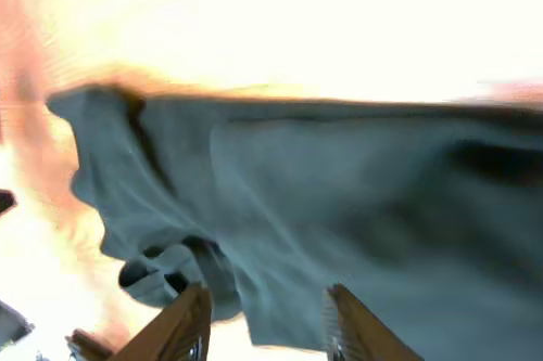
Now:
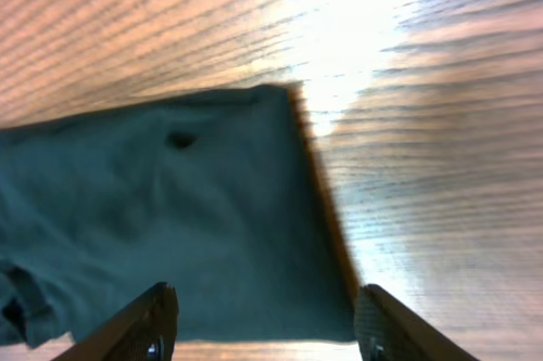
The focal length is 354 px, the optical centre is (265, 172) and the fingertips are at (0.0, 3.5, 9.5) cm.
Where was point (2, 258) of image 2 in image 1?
[181, 227]
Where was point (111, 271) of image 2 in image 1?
[317, 279]
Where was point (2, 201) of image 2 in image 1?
[213, 180]
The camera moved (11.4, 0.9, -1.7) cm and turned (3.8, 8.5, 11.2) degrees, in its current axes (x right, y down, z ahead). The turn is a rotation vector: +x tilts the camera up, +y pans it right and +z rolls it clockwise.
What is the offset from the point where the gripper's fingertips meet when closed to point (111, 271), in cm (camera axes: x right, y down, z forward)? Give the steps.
Same point in image 1: (317, 279)
Lens distortion: small
With the camera's turn undone = (317, 279) rotated by (-3.8, -8.5, -11.2) degrees = (287, 296)
Shift in x = 287 - 111 = 176 px
Pixels from centre = 287 - 265 = 22 px
Depth = (focal length × move right - pixels from centre × move ahead) / shift = (354 × 11.4 - 22 × (-1.7)) / 176 = (4035.6 - (-37.4)) / 176 = 4073 / 176 = 23.1 cm
Right of the camera = (x - centre x) × depth / focal length = (111 - 265) × 23.1 / 354 = -10.0 cm
Down from the camera = (y - centre y) × depth / focal length = (271 - 172) × 23.1 / 354 = 6.5 cm
Offset = (right, down, depth) - fingertips = (-10.0, 6.5, 23.1) - (0.0, 3.5, 9.5) = (-10.0, 3.0, 13.6) cm
Between the fingers? no
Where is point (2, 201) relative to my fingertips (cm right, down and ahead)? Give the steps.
Same point in image 1: (213, 180)
Lens distortion: small
With the camera's turn undone = (213, 180) rotated by (-3.8, -8.5, -11.2) degrees = (163, 220)
Shift in x = 163 - 2 = 161 px
Pixels from centre = 163 - 265 = -102 px
Depth = (focal length × move right - pixels from centre × move ahead) / shift = (354 × 11.4 - (-102) × (-1.7)) / 161 = (4035.6 - 173.4) / 161 = 3862.2 / 161 = 24.0 cm
Right of the camera ≈ -18.1 cm
Down from the camera ≈ 1.9 cm
Offset = (right, down, depth) - fingertips = (-18.1, 1.9, 24.0) - (0.0, 3.5, 9.5) = (-18.1, -1.6, 14.5) cm
Between the fingers? no
